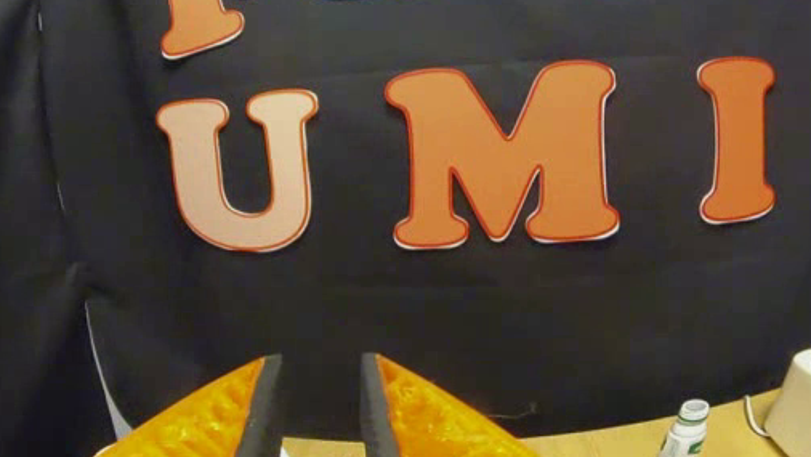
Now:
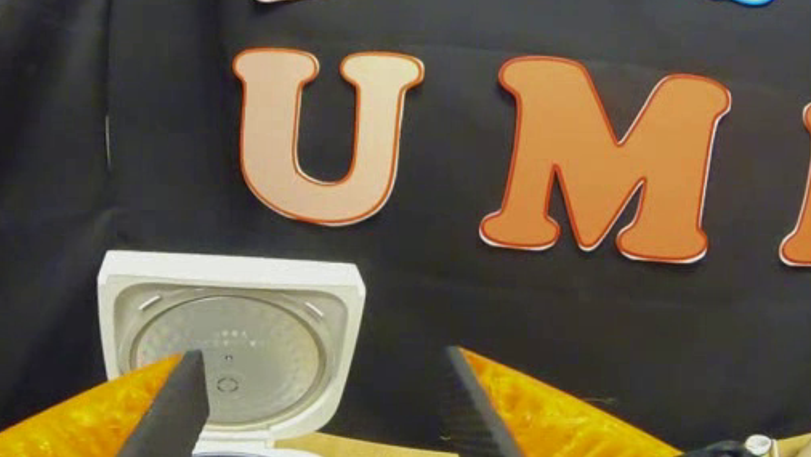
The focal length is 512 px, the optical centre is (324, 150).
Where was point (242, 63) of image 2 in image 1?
[164, 117]
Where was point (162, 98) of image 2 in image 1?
[103, 155]
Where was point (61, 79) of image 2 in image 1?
[10, 152]
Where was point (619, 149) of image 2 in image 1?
[510, 143]
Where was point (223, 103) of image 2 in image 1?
[156, 155]
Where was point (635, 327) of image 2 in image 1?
[566, 305]
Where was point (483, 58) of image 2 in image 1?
[370, 80]
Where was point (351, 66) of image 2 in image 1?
[255, 107]
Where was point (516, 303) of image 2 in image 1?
[446, 298]
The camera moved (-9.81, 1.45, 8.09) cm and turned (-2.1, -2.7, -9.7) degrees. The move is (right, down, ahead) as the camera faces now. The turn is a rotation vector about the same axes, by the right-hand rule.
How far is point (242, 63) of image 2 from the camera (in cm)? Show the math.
Match in image 1: (164, 117)
Lens distortion: too large to triangulate
Depth by eye: about 87.4 cm
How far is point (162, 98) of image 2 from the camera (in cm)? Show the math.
Match in image 1: (103, 155)
Lens distortion: too large to triangulate
Depth by eye: about 93.5 cm
